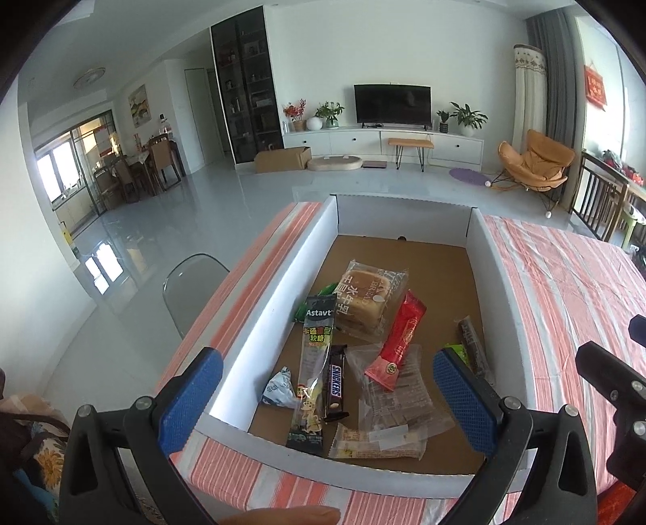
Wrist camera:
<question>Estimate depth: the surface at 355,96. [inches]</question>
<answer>Approximately 91.3 in.</answer>
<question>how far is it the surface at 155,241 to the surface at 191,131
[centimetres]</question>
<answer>The distance is about 249.6 cm.</answer>
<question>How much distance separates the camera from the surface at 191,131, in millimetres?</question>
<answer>Maybe 3187 mm.</answer>
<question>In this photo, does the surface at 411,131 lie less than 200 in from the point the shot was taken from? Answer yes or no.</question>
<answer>Yes</answer>
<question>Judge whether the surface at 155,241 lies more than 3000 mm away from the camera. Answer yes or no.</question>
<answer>No</answer>
